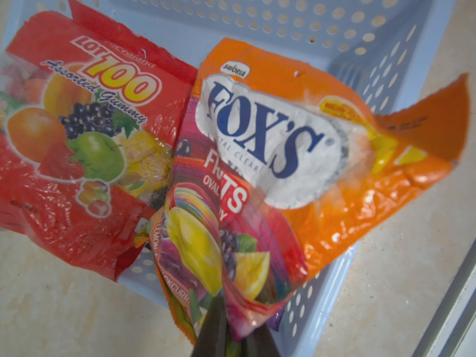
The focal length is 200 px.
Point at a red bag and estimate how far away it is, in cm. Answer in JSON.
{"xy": [44, 138], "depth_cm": 13.3}
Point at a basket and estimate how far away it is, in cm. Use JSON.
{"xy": [337, 30], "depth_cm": 16.6}
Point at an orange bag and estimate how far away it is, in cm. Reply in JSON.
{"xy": [337, 201], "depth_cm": 5.5}
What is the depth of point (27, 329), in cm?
28.0
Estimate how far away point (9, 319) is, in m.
0.286
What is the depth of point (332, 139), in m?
0.061
